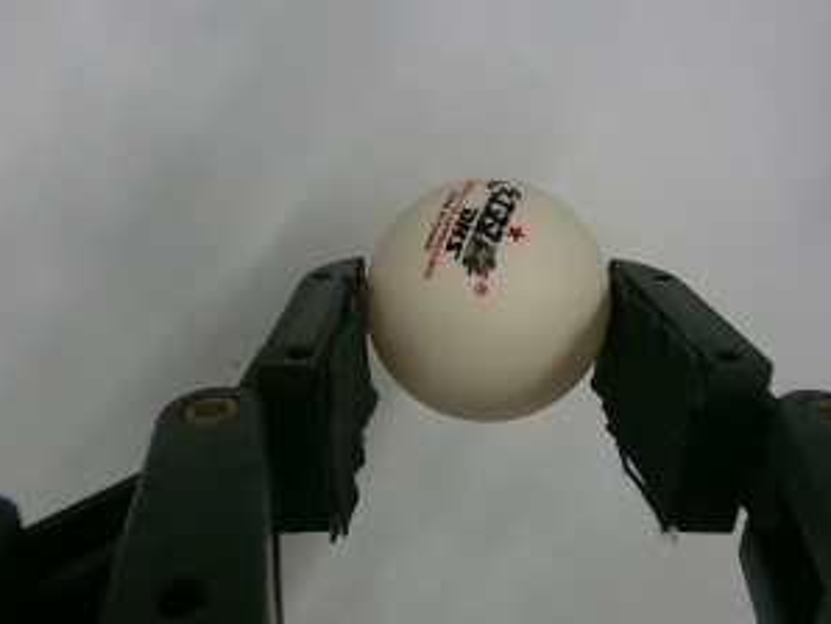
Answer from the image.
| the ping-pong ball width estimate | 37 mm |
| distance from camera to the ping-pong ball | 85 mm |
